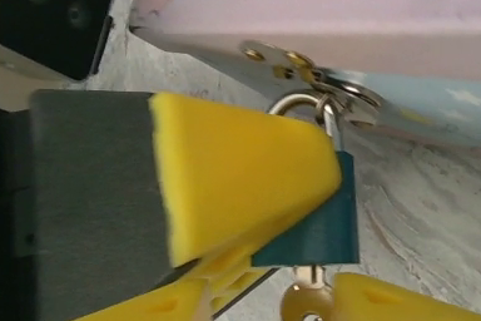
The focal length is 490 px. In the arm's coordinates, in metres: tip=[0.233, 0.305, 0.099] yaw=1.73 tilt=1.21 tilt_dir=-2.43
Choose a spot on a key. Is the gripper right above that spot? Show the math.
Key: pixel (305, 315)
Spot straight below the gripper: (329, 304)
Gap right in the image ≈ -0.007 m
Gap up in the image ≈ -0.002 m
Image right, in the arm's axes = (cos(yaw), sin(yaw)) = (cos(1.73), sin(1.73)) = (-0.159, 0.987)
Image up, in the arm's axes = (-sin(yaw), cos(yaw)) = (-0.987, -0.159)
Move = gap right × image right + gap up × image up = -0.007 × (-0.159, 0.987) + (-0.002) × (-0.987, -0.159) = (0.003, -0.007) m
New position = tip + move = (0.233, 0.305) + (0.003, -0.007) = (0.236, 0.298) m
Distance to move = √(0.003² + (-0.007)²) = 0.008 m
Lined up (within 0.02 m)? 0.008 < 0.02, so yes
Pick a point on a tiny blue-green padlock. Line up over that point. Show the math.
Tiny blue-green padlock: pixel (315, 221)
Spot straight below the gripper: (329, 304)
Gap right in the image ≈ 0.003 m
Gap up in the image ≈ 0.016 m
Image right, in the arm's axes = (cos(yaw), sin(yaw)) = (cos(1.73), sin(1.73)) = (-0.159, 0.987)
Image up, in the arm's axes = (-sin(yaw), cos(yaw)) = (-0.987, -0.159)
Move = gap right × image right + gap up × image up = 0.003 × (-0.159, 0.987) + 0.016 × (-0.987, -0.159) = (-0.016, 0.000) m
New position = tip + move = (0.233, 0.305) + (-0.016, 0.000) = (0.217, 0.305) m
Distance to move = √((-0.016)² + 0.000²) = 0.016 m
Lined up before the move (within 0.02 m)? 0.016 < 0.02, so yes
